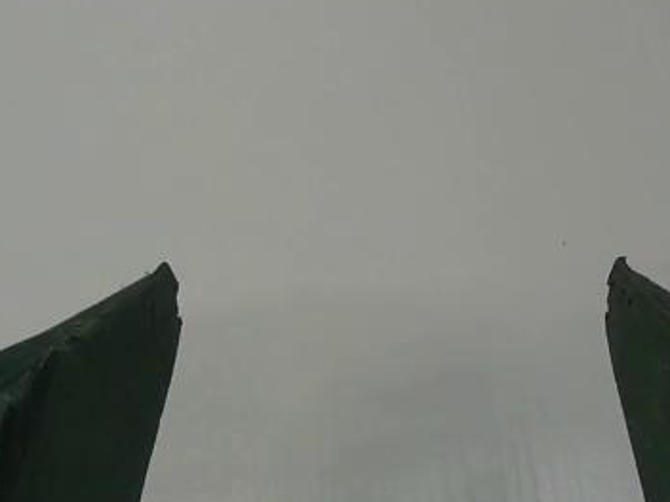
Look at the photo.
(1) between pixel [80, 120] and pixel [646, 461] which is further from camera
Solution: Pixel [80, 120].
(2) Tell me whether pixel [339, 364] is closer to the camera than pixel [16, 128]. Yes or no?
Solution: Yes.
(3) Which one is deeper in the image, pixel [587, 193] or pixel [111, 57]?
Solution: Pixel [111, 57].
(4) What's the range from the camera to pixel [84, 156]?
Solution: ~30.8 cm.
